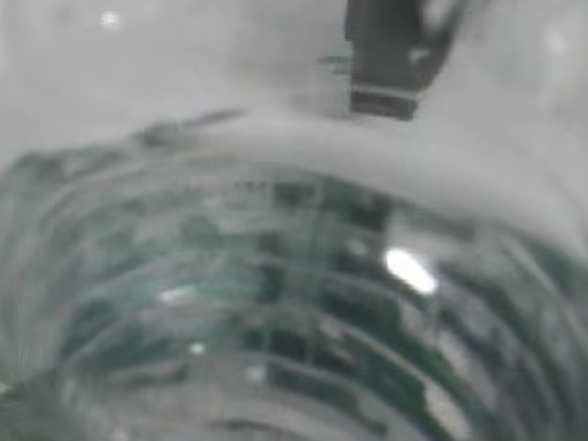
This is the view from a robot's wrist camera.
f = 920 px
Query: Is the spot at pixel (10, 175) nearer to the camera than the spot at pixel (156, 15), or the other way round?
Result: The spot at pixel (10, 175)
Query: Say whether the spot at pixel (10, 106) sits closer to the lens than the spot at pixel (181, 25) does. (Y/N)
Result: Y
Query: Camera distance of the spot at pixel (66, 62)? (Unit: inches) A rough figure will do.
Result: Approx. 13 in
Query: What is the true 3D distance from the spot at pixel (10, 175) to the spot at pixel (181, 25)? (Unit: inches) A rough figure will do.
Result: Approx. 6 in
